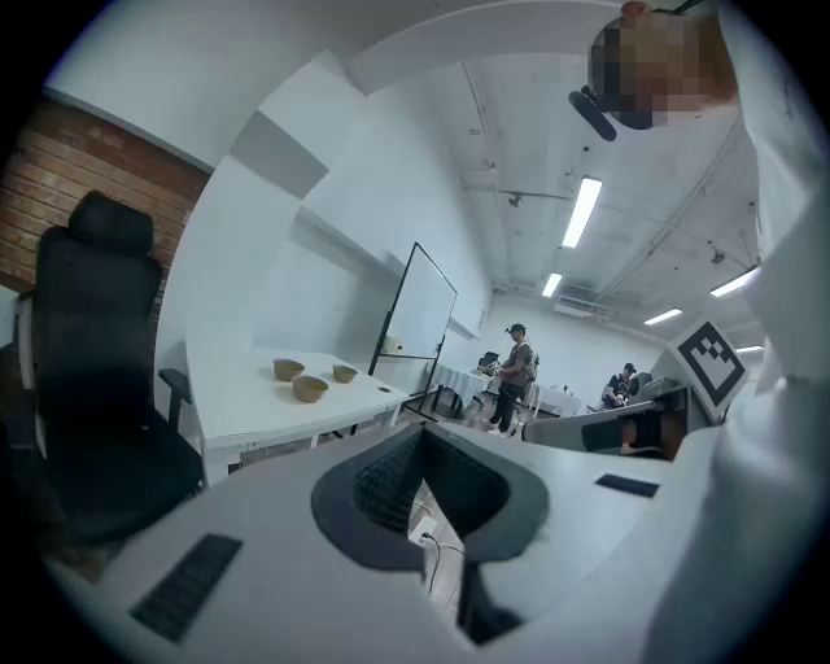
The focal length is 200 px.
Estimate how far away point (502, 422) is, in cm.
267.3
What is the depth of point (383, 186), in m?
1.147
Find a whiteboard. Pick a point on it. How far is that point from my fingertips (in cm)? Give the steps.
Where the fingertips would meet: at (430, 419), depth ≈ 11.0 cm
Whiteboard: at (424, 302), depth ≈ 173.0 cm
Forward = object depth − fingertip depth = 173.0 − 11.0 = 162.0 cm
Right of the fingertips ≈ 6.1 cm
Down from the fingertips ≈ -29.2 cm
Straight-line distance = √(forward² + right² + down²) = √(162.0² + 6.1² + (-29.2)²) = 164.7 cm
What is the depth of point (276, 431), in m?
0.338
